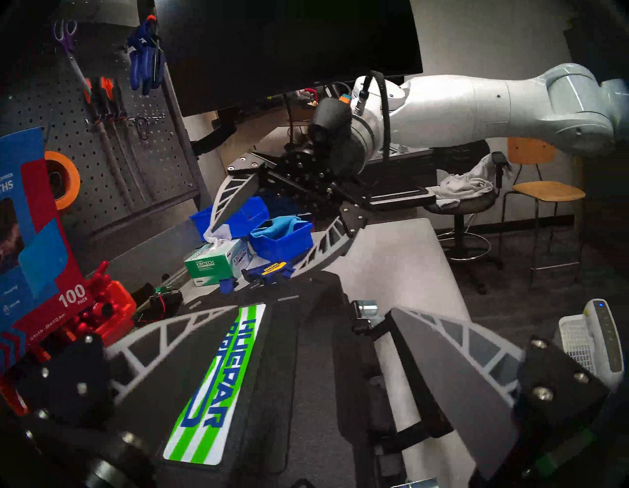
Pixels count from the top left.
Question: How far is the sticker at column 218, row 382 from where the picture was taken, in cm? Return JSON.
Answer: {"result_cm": 17.1}

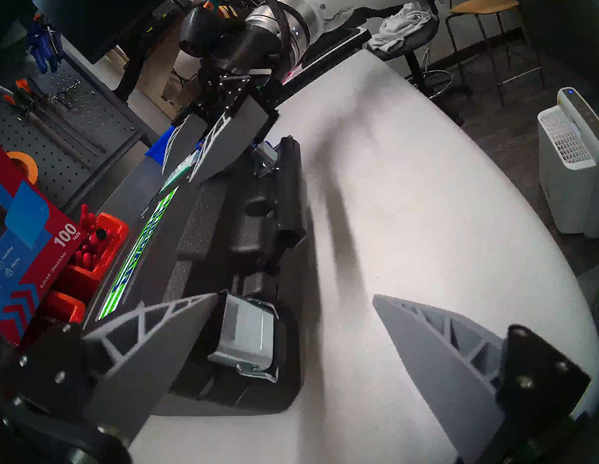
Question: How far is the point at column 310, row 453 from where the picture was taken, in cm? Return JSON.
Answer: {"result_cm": 12.6}

